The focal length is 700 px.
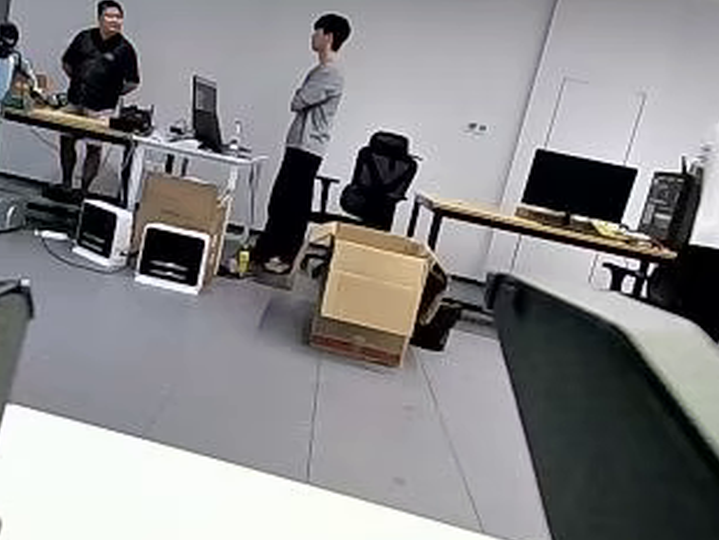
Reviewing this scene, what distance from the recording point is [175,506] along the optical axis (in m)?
0.411

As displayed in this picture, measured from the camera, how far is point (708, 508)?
2.51 inches

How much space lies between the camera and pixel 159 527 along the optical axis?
0.391m

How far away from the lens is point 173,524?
397 mm

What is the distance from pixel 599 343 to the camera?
3.01 inches

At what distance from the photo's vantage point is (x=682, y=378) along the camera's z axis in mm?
70
